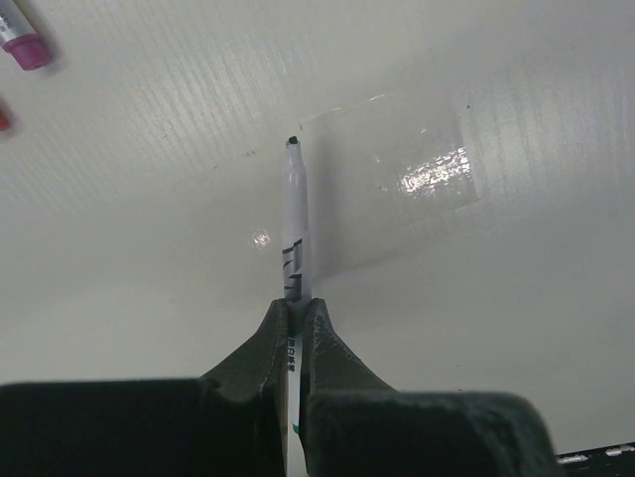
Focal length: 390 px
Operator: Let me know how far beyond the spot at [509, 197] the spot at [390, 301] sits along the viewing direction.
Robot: 2.6cm.
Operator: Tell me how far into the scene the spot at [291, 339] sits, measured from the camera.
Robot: 11.1cm.
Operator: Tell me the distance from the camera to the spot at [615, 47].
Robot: 11.4cm.
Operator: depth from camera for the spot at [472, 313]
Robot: 16.5cm.
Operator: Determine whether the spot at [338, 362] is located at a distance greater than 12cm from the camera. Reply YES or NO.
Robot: NO.
